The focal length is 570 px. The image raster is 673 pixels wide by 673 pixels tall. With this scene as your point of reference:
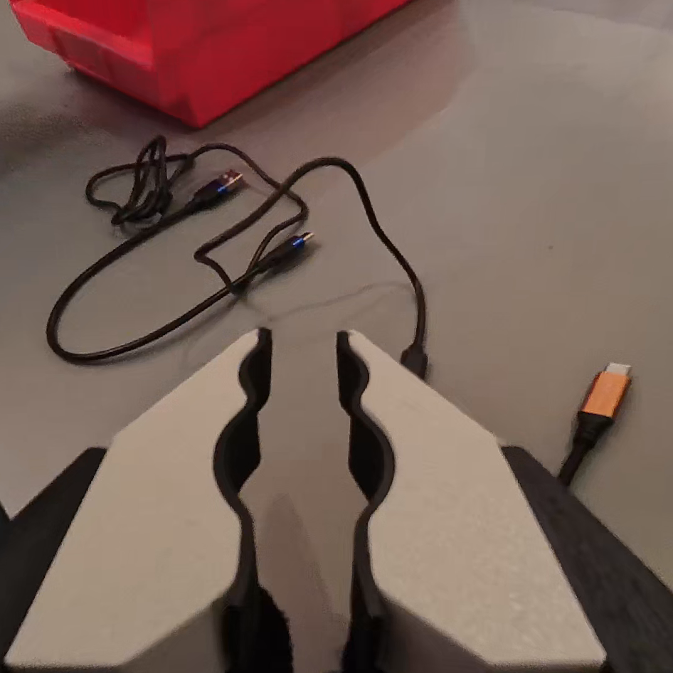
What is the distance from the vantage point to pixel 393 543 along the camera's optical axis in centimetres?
7.5

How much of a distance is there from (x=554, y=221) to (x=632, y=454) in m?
0.13

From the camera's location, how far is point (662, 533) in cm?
17.9

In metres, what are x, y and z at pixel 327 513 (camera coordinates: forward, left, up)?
(0.197, 0.004, -0.064)

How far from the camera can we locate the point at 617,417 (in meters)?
0.21

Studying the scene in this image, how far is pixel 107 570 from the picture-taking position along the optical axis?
0.07 metres

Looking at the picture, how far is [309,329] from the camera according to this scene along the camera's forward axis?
10.19 inches

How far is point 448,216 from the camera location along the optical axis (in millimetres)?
299

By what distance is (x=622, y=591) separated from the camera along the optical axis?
7.0cm

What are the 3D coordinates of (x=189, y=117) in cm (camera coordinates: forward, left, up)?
(38.3, 9.6, 13.8)

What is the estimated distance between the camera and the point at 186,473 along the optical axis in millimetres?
87

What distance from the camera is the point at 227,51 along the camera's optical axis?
0.38 meters

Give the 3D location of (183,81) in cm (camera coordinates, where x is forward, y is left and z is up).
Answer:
(36.2, 9.5, 15.1)
